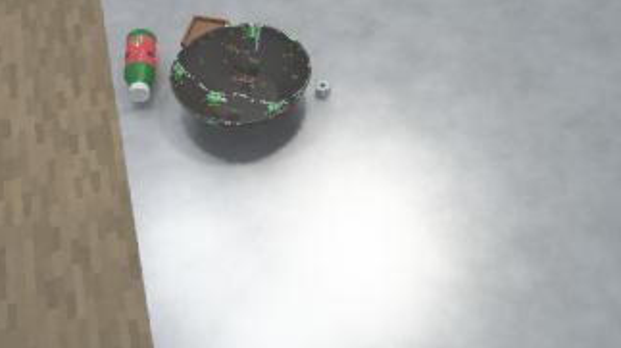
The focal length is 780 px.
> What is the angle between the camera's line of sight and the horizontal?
Approx. 52 deg
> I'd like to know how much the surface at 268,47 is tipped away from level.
Approx. 50 deg
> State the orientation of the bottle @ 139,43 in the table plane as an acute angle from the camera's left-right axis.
Approx. 84 deg
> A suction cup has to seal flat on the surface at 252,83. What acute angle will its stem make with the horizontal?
Approx. 89 deg
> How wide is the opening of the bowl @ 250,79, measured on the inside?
Approx. 7.9 in
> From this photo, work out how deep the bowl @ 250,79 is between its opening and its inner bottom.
Approx. 2.2 in
